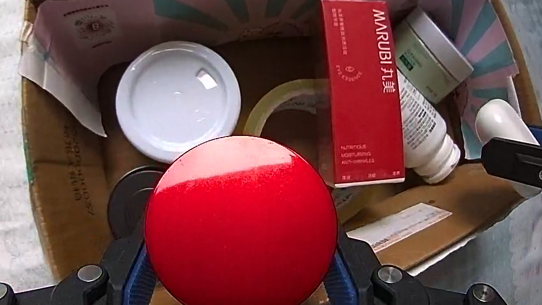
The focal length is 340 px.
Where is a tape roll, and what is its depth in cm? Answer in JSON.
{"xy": [285, 103], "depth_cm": 21.6}
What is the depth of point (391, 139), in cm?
16.7
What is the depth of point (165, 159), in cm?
17.2
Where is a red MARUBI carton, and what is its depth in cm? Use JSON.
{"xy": [363, 90], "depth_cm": 16.9}
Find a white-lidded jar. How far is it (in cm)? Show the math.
Pixel: (179, 98)
Edges: (119, 124), (233, 71)
Size in the image = √((233 − 119)² + (124 − 71)²) = 126 px
True size ≈ 6.9 cm
Depth = focal length × true size ÷ size in the image = 340 × 6.9 ÷ 126 = 18.6 cm
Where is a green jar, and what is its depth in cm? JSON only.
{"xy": [436, 50], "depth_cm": 20.3}
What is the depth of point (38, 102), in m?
0.134
